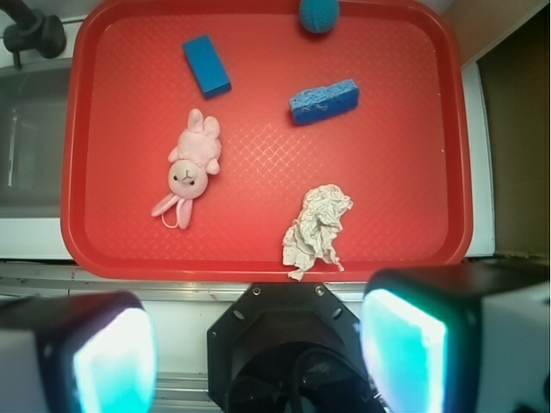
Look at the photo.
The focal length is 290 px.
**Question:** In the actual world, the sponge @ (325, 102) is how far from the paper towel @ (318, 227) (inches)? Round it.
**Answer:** It comes to 5 inches.

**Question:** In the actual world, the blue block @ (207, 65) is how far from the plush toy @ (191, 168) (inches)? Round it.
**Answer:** It comes to 4 inches.

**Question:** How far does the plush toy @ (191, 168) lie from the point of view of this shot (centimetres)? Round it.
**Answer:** Around 26 centimetres.

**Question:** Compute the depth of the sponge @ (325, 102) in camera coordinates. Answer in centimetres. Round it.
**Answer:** That's 27 centimetres.

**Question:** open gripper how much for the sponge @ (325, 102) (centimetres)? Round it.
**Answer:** roughly 3 centimetres

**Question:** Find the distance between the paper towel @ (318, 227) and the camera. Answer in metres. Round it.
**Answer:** About 0.26 metres from the camera.

